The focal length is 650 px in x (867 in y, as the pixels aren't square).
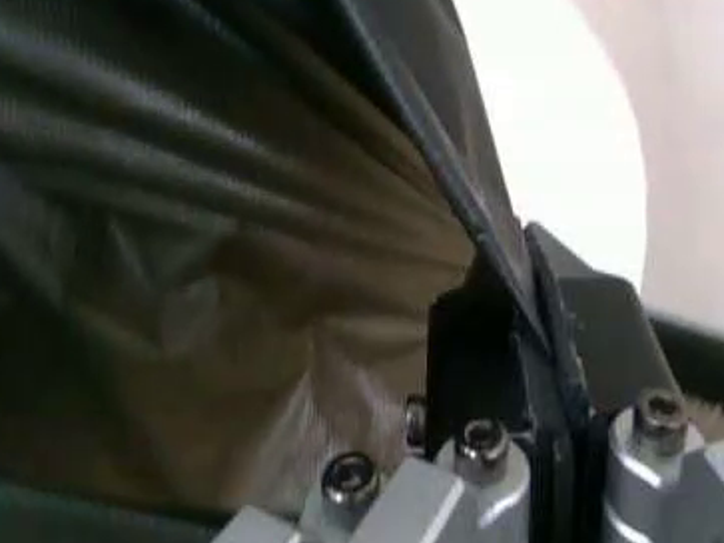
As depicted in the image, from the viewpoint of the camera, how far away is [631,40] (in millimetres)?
373

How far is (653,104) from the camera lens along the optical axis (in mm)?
385

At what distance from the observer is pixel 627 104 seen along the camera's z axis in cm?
39.6

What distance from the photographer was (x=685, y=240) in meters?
0.417

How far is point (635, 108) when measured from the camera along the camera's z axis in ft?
1.292

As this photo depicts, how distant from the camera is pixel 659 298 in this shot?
0.457 meters

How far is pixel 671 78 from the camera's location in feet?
1.207

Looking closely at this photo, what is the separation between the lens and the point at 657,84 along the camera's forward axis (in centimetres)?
37.6

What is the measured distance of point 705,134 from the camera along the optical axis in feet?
1.217
